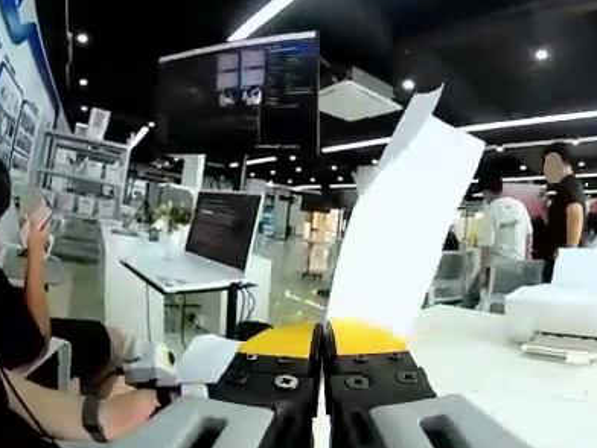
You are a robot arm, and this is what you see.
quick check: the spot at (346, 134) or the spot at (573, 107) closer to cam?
spot at (573, 107)
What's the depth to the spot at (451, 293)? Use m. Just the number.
2.75
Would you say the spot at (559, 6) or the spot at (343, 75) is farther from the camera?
spot at (343, 75)
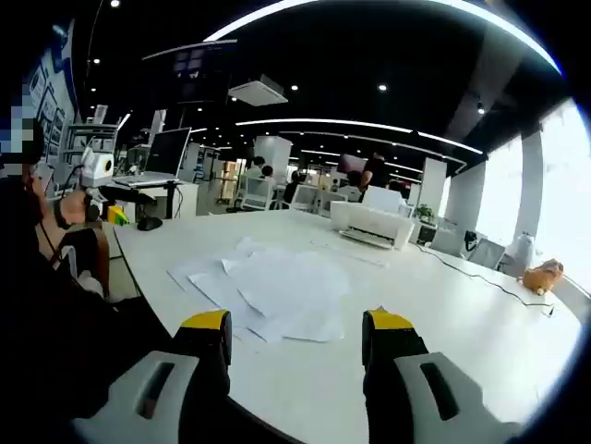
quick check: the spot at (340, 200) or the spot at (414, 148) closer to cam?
spot at (340, 200)
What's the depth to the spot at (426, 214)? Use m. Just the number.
2.98
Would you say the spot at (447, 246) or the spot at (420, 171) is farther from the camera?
spot at (420, 171)
